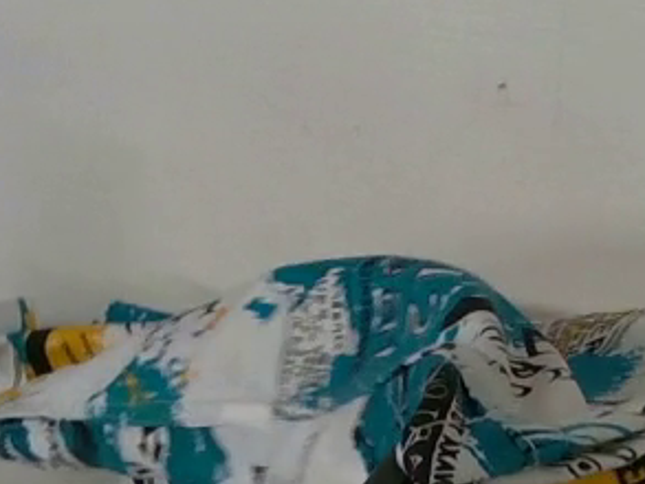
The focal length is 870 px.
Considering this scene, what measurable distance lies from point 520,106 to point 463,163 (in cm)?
3.8

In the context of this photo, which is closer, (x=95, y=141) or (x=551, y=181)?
(x=551, y=181)

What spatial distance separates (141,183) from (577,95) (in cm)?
31.3

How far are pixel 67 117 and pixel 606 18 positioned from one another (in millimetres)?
412

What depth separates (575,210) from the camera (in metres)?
0.35

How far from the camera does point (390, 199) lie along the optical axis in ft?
1.40

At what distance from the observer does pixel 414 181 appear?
0.41 metres

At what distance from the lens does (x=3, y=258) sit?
2.340ft

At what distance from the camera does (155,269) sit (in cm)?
56.8

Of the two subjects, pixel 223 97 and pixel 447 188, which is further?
pixel 223 97

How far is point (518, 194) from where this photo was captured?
0.37 m

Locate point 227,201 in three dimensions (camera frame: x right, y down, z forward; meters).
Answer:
(-0.052, -0.022, 0.516)

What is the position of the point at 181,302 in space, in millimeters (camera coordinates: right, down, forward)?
(-85, 38, 548)

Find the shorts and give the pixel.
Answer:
(463, 397)

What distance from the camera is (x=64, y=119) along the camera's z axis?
645 millimetres

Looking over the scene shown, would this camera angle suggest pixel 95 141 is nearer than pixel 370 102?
No

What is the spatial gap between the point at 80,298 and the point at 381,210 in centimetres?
28.7

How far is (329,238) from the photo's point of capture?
1.498ft
